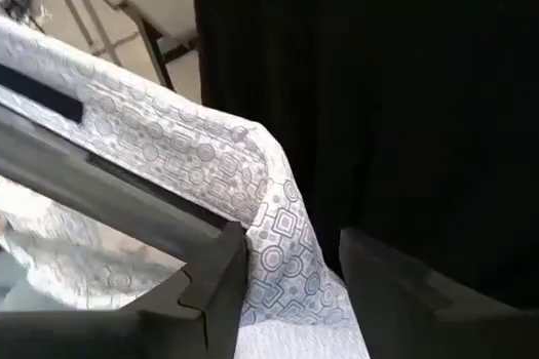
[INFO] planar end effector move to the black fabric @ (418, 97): right 112 millimetres, then up 28 millimetres
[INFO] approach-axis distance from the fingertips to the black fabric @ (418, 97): 174 millimetres
